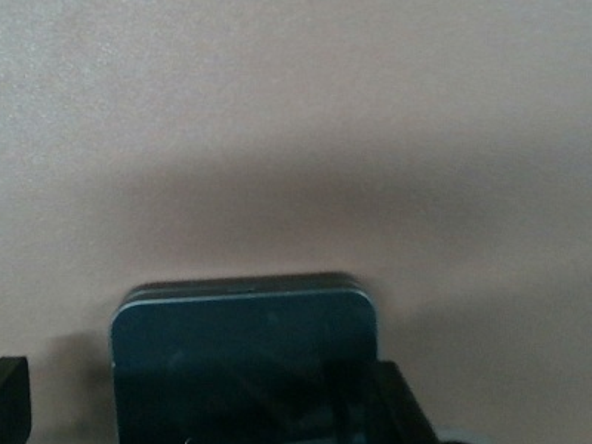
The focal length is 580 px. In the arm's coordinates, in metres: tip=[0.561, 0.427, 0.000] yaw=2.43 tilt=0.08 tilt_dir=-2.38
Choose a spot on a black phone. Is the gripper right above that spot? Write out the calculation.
Black phone: at (244, 388)
Going straight down, the gripper lands at: (202, 375)
Gap right in the picture ≈ 0.012 m
Gap up in the picture ≈ -0.002 m
Picture right, in the arm's axes = (cos(yaw), sin(yaw)) = (cos(2.43), sin(2.43)) = (-0.757, 0.653)
Picture up, in the arm's axes = (-sin(yaw), cos(yaw)) = (-0.653, -0.757)
Move = gap right * picture right + gap up * picture up = 0.012 * (-0.757, 0.653) + (-0.002) * (-0.653, -0.757) = (-0.008, 0.009) m
New position = tip + move = (0.561, 0.427) + (-0.008, 0.009) = (0.553, 0.436) m
Distance to move = sqrt((-0.008)^2 + 0.009^2) = 0.012 m
Lined up (within 0.02 m)? 0.012 < 0.02, so yes
